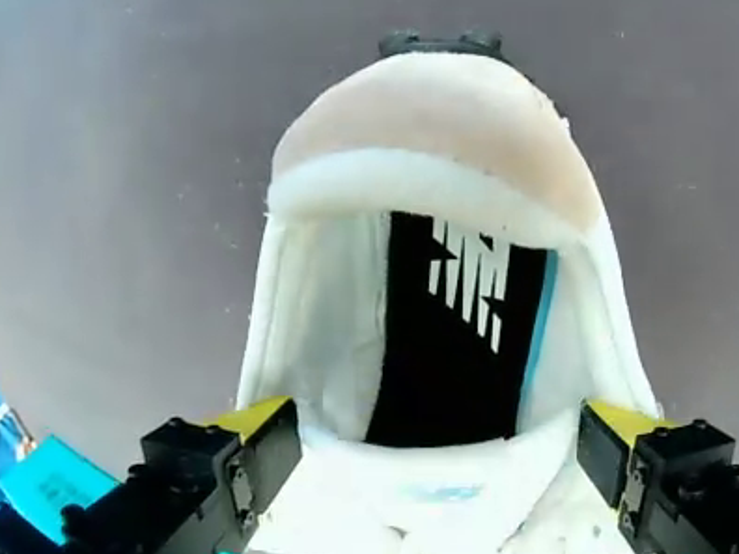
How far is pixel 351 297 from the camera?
0.122 m

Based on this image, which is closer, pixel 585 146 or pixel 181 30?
pixel 585 146

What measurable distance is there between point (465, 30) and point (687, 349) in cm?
18.5

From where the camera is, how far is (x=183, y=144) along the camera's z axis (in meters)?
0.190

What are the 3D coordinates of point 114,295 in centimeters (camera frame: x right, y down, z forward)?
(-18.9, 1.6, 24.7)

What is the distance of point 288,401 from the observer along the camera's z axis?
0.335 ft

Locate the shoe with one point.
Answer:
(433, 172)

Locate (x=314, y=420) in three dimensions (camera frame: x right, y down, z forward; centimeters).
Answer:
(-1.8, 4.3, 11.4)

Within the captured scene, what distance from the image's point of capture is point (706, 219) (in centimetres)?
12.7

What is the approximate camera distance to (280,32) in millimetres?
157

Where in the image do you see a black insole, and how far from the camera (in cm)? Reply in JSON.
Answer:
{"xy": [452, 340], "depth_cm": 12.6}

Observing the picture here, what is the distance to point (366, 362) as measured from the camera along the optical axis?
0.130m

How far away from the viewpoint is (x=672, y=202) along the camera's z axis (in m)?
0.131

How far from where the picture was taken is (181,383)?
250 millimetres

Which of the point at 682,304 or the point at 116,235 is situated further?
the point at 116,235

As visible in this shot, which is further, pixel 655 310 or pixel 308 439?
pixel 655 310

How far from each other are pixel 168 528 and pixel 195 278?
184 mm

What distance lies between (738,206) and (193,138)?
0.902 feet

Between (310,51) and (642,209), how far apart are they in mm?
163
